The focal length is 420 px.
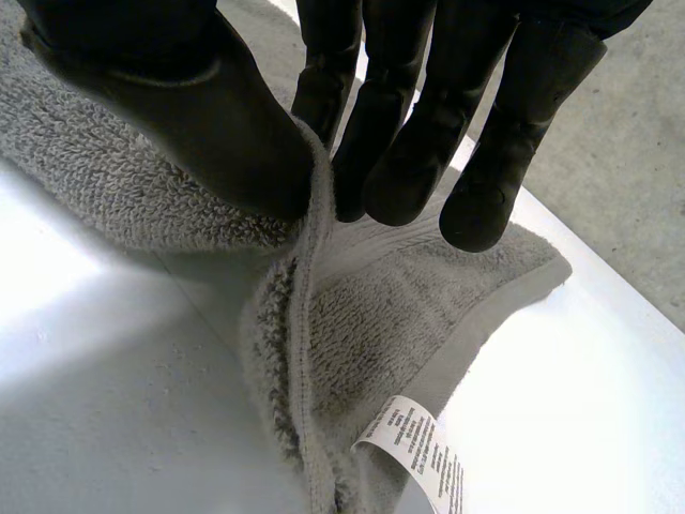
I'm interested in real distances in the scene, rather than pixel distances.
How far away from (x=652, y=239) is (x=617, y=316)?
17.2cm

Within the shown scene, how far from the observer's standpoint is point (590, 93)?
521 millimetres

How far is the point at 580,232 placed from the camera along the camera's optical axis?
56.6cm

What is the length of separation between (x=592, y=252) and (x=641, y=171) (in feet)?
0.37

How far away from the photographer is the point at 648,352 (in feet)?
1.31

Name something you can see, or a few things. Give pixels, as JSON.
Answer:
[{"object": "white printed label", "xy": [411, 450]}]

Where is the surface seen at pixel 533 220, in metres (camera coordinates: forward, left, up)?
(0.513, -0.238, 0.041)

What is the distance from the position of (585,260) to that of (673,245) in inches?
4.57

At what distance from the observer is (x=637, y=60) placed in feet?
1.60

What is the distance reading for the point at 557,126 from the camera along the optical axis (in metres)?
0.55

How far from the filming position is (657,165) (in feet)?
1.65

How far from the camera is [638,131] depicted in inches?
19.88

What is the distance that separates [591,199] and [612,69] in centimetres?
15.9

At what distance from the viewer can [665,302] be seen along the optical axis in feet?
1.76

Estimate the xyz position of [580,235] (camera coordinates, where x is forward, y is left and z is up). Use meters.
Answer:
(0.567, -0.327, 0.025)
